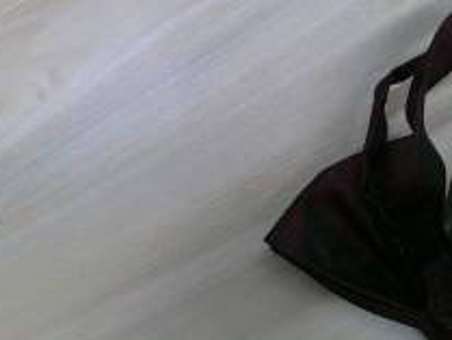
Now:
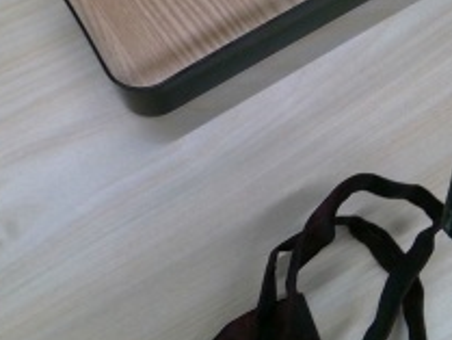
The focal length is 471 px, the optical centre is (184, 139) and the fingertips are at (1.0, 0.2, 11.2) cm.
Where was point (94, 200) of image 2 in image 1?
[149, 38]
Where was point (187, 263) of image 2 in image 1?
[267, 105]
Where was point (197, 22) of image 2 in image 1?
out of view
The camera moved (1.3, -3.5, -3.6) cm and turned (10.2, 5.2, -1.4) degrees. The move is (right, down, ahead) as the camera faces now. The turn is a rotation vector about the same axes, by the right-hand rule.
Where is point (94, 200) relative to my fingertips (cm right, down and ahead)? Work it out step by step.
Same point in image 1: (149, 38)
Lens distortion: small
With the camera's turn undone = (149, 38) rotated by (-10.2, -5.2, 1.4) degrees = (108, 121)
Disparity in y = 121 - 200 = -79 px
Pixels from centre = 121 - 139 = -18 px
Depth = (focal length · move down - pixels from centre · move ahead) / disparity = (471 · (-3.5) - (-18) · (-3.6)) / (-79) = (-1648.5 - 64.8) / (-79) = -1713.3 / (-79) = 21.7 cm
Right of the camera = (x - centre x) · depth / focal length = (94 - 184) · 21.7 / 471 = -4.1 cm
Down from the camera = (y - centre y) · depth / focal length = (200 - 139) · 21.7 / 471 = 2.8 cm
Offset = (right, down, depth) - fingertips = (-4.1, 2.8, 21.7) - (1.0, 0.2, 11.2) = (-5.1, 2.6, 10.5) cm
If I closed now, would that point be between the fingertips? no
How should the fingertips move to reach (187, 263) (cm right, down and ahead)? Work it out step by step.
Same point in image 1: (267, 105)
Lens distortion: small
With the camera's turn undone = (267, 105) rotated by (-10.2, -5.2, 1.4) degrees = (223, 191)
Disparity in y = 191 - 263 = -72 px
Pixels from centre = 191 - 139 = 52 px
Depth = (focal length · move down - pixels from centre · move ahead) / disparity = (471 · (-3.5) - 52 · (-3.6)) / (-72) = (-1648.5 - (-187.2)) / (-72) = -1461.3 / (-72) = 20.3 cm
Right of the camera = (x - centre x) · depth / focal length = (187 - 184) · 20.3 / 471 = 0.1 cm
Down from the camera = (y - centre y) · depth / focal length = (263 - 139) · 20.3 / 471 = 5.3 cm
Offset = (right, down, depth) - fingertips = (0.1, 5.3, 20.3) - (1.0, 0.2, 11.2) = (-0.9, 5.1, 9.1) cm
If I closed now, would that point be between the fingertips? no
